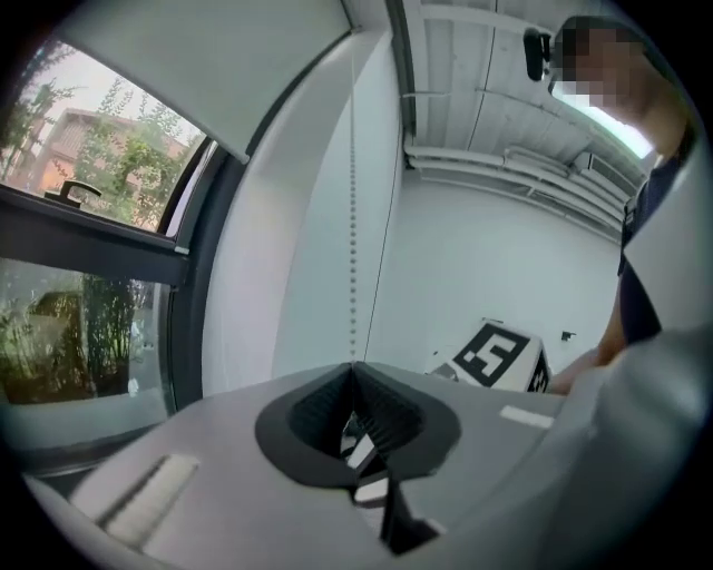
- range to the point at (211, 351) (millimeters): 289
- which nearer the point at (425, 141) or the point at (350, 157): point at (350, 157)
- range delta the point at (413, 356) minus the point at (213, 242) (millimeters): 1216
